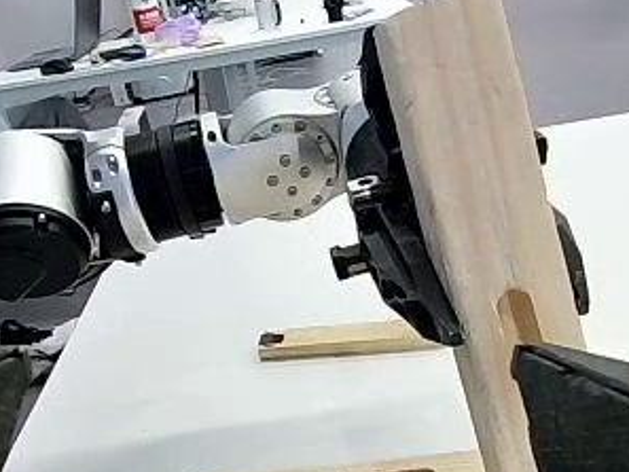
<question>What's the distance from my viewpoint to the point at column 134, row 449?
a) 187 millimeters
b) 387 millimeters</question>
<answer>b</answer>
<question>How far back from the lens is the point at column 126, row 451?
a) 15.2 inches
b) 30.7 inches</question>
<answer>a</answer>
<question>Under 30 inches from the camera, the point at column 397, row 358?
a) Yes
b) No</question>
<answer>a</answer>
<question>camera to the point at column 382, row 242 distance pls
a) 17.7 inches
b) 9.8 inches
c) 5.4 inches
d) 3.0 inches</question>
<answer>b</answer>
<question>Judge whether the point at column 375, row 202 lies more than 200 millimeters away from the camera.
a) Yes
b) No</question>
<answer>a</answer>
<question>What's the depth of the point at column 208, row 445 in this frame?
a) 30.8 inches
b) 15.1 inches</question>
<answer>b</answer>
